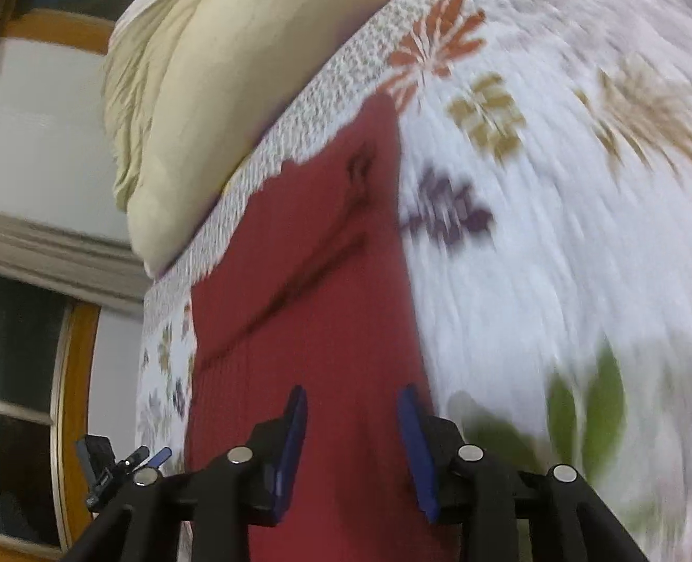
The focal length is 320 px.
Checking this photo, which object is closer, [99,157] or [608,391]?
[608,391]

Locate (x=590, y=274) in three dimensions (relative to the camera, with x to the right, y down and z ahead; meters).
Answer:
(0.113, -0.006, 0.118)

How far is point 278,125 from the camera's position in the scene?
1.820ft

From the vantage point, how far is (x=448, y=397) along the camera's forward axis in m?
0.161

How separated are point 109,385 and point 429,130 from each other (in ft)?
5.177

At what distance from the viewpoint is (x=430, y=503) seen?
0.061 m

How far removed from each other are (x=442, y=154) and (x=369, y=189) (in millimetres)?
72

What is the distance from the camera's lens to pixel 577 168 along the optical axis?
0.129 meters

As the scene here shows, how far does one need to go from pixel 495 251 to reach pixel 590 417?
10.0cm

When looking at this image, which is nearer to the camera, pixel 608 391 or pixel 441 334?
pixel 608 391

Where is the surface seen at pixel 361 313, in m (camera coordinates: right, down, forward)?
(0.011, 0.023, 0.229)

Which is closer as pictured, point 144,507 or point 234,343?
point 144,507

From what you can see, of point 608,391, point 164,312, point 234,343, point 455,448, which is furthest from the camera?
point 164,312

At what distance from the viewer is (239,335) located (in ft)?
1.277

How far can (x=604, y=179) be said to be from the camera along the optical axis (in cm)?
11.6

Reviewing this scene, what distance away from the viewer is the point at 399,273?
211mm

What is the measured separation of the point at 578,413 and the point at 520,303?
0.062 metres

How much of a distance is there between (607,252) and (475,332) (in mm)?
83

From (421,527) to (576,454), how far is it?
0.099 m

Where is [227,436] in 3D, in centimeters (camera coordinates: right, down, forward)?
(-15.1, 19.2, 34.9)

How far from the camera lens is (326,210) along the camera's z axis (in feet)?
1.044

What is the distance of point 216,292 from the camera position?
508 millimetres

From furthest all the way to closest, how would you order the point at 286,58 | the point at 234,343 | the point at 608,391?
the point at 286,58 → the point at 234,343 → the point at 608,391
